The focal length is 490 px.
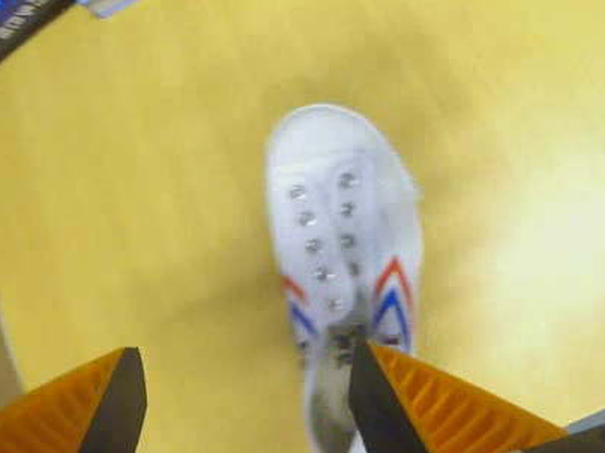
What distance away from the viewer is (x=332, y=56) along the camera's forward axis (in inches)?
12.87

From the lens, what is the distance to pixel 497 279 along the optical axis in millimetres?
291

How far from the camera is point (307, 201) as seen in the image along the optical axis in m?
0.283

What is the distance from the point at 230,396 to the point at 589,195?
29.3cm

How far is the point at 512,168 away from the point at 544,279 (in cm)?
8.2

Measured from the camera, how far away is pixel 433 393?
120 mm

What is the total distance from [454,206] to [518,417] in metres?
0.213

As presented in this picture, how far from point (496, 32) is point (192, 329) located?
0.325 metres

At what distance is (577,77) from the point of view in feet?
0.897

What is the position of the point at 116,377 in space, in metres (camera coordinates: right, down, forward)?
(-0.052, 0.052, 0.131)

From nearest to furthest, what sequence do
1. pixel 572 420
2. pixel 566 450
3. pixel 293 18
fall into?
pixel 566 450 < pixel 572 420 < pixel 293 18

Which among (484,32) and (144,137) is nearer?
(484,32)

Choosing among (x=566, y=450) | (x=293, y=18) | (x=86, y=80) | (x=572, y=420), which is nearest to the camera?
(x=566, y=450)

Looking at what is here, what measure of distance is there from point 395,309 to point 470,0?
24.0cm

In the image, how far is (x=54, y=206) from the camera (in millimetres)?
402

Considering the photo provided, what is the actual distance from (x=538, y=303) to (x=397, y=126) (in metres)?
0.161

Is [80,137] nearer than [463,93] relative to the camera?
No

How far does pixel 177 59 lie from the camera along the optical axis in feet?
1.198

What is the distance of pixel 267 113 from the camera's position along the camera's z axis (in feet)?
1.118

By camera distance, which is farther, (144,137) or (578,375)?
(144,137)

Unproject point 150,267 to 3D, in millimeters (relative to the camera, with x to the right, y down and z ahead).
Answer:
(-116, 39, 368)

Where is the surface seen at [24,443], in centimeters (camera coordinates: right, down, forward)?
(-5.9, 5.8, 8.7)

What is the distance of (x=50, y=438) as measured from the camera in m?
0.091
